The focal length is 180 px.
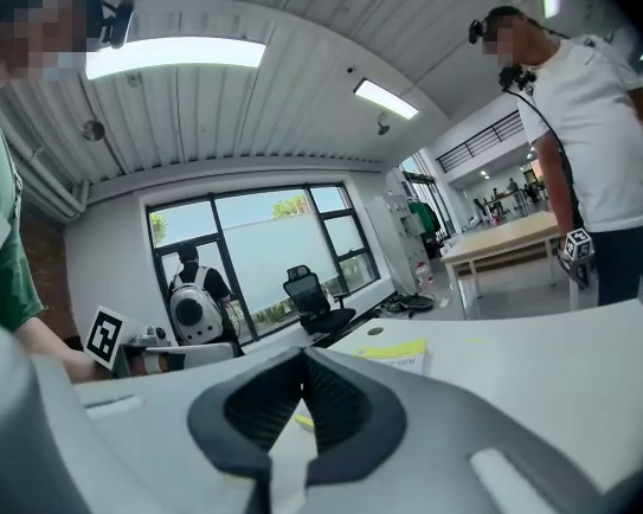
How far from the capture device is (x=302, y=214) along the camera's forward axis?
10.117ft

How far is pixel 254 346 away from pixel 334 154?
349.0cm

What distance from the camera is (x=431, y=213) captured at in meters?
4.131

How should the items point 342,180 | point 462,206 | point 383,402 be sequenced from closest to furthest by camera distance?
point 383,402 < point 342,180 < point 462,206

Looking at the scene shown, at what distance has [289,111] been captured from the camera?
5.957ft

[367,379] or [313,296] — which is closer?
[367,379]

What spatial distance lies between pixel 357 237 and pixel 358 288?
1.031m

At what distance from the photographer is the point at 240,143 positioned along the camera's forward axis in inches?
78.81

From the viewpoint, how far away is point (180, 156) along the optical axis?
1659 millimetres

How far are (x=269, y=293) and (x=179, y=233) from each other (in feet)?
4.975

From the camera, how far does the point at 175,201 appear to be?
1.988 metres

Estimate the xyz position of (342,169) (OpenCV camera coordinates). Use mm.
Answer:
(455, -1777, 3447)

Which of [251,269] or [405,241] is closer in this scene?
[251,269]

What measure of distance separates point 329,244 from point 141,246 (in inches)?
110.28

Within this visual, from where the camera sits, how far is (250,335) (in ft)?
7.033

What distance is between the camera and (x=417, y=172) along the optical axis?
16.620 feet

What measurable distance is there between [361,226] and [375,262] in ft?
2.576

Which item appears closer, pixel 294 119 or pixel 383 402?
pixel 383 402

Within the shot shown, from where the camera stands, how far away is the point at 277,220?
2812mm

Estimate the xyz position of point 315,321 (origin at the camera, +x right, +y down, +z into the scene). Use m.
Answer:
(-0.064, 0.778, 2.072)

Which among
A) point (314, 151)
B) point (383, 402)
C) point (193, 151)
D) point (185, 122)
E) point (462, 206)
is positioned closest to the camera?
point (383, 402)

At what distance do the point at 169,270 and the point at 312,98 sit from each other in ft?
9.128

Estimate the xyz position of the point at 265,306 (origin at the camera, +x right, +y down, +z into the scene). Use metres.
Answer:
(-0.780, 0.698, 2.382)
